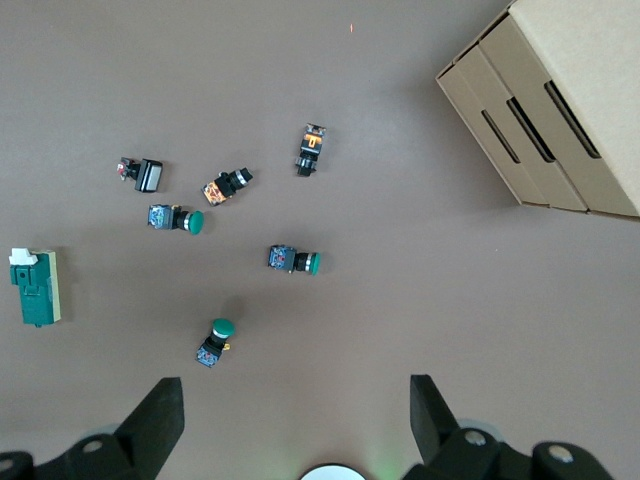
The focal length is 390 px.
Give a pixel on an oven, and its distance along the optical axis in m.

not visible

